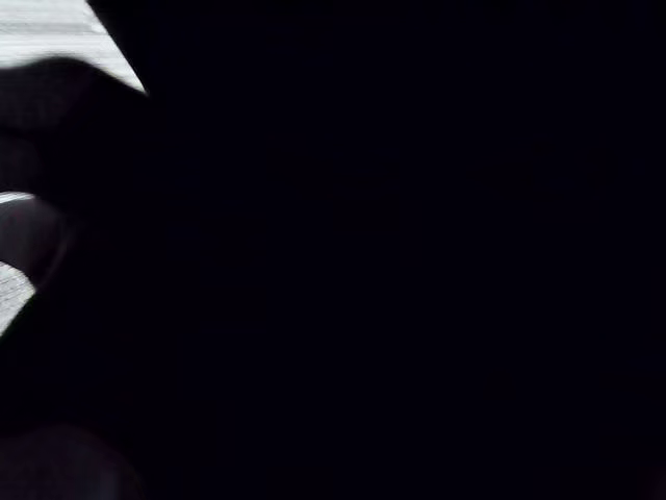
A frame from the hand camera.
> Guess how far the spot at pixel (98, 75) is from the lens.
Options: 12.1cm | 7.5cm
12.1cm
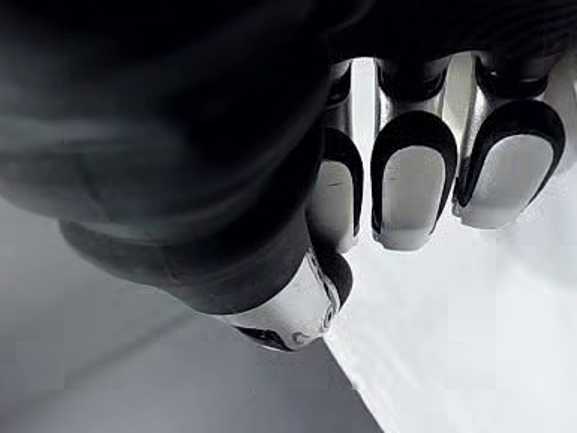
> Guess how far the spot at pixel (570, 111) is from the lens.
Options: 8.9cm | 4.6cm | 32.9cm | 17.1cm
8.9cm
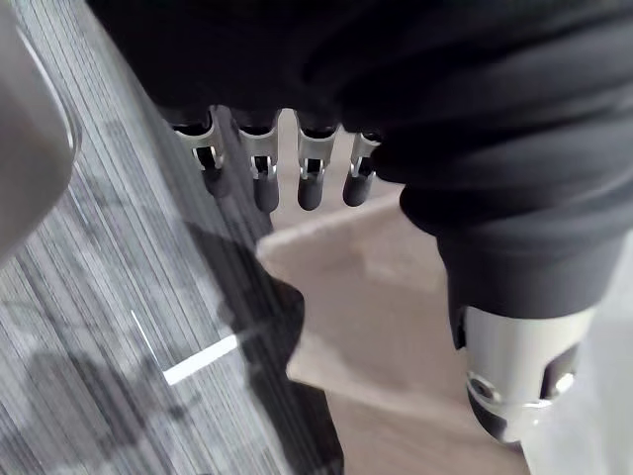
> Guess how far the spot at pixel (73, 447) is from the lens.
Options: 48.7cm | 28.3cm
48.7cm
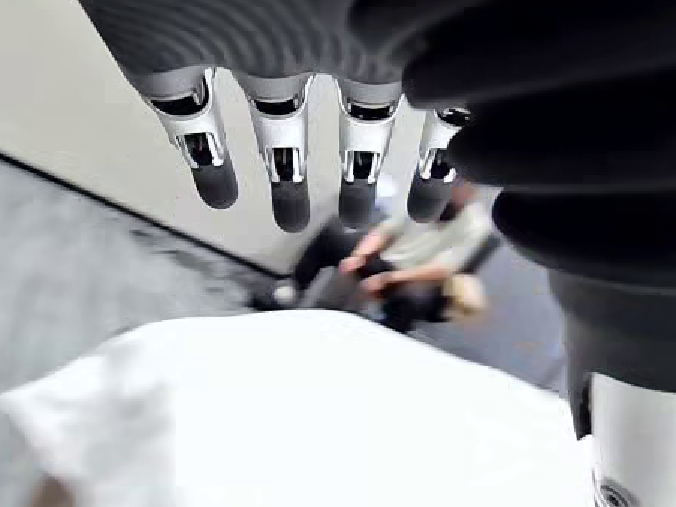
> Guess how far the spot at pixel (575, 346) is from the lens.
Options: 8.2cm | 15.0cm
8.2cm
